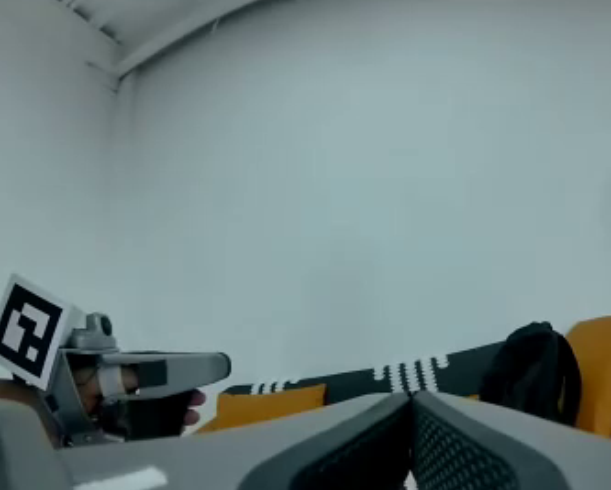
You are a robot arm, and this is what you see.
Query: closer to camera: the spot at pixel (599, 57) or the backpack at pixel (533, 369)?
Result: the backpack at pixel (533, 369)
